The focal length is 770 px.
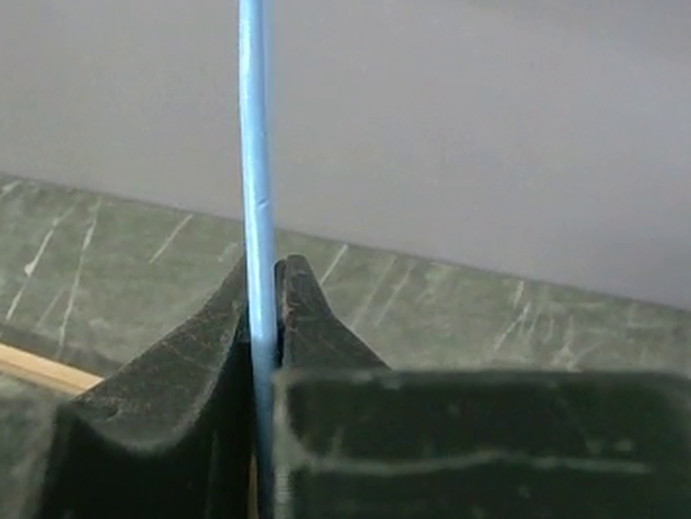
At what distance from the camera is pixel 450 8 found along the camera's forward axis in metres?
0.457

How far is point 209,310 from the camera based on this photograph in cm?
11.4

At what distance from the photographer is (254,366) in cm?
9.5

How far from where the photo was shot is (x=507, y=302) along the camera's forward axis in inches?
27.21

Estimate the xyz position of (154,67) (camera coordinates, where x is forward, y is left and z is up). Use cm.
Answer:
(56.0, 14.4, 14.5)

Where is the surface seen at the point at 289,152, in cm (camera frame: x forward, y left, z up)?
(61.7, 4.6, 8.7)

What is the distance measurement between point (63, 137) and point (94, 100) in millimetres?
76

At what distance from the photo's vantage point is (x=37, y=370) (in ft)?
1.965

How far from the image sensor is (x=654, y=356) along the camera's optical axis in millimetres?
673

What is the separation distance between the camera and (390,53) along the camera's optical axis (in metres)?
0.499

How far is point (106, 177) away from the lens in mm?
709

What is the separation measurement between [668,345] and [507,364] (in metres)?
0.142

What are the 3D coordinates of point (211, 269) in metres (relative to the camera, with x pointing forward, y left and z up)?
(0.694, 0.122, -0.008)

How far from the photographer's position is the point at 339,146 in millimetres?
598

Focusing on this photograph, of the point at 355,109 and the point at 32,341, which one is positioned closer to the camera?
the point at 355,109

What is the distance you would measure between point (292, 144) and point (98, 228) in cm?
22.5

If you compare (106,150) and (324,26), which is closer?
(324,26)

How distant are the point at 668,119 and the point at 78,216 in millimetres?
514

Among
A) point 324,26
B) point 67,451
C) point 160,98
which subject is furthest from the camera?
point 160,98

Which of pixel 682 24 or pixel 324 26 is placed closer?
pixel 682 24

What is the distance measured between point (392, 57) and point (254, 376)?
17.26 inches

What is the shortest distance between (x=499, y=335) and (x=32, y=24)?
0.456 metres

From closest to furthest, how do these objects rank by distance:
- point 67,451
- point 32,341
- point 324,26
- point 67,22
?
1. point 67,451
2. point 324,26
3. point 67,22
4. point 32,341
